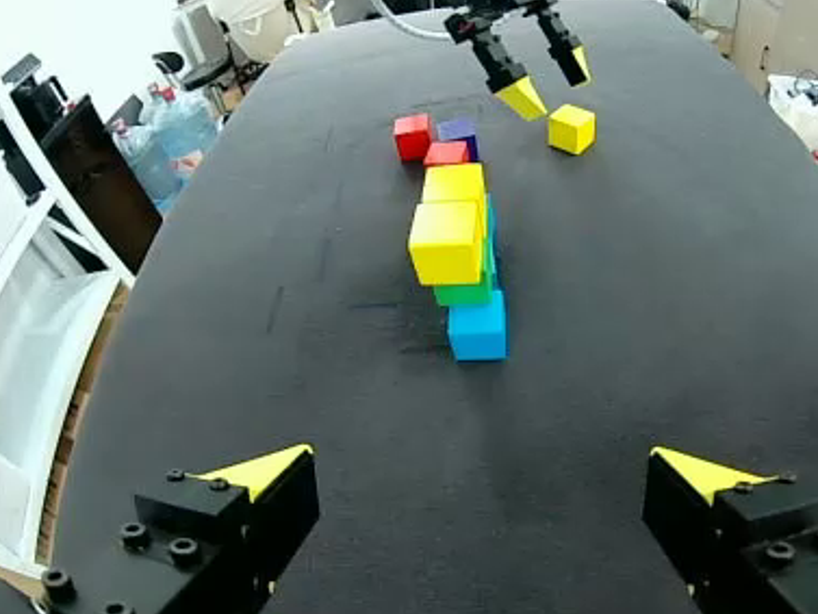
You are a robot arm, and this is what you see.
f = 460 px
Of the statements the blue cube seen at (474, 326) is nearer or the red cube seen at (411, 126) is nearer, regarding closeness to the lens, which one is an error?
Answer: the red cube is nearer
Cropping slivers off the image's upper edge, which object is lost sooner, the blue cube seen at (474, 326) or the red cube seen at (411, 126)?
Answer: the red cube
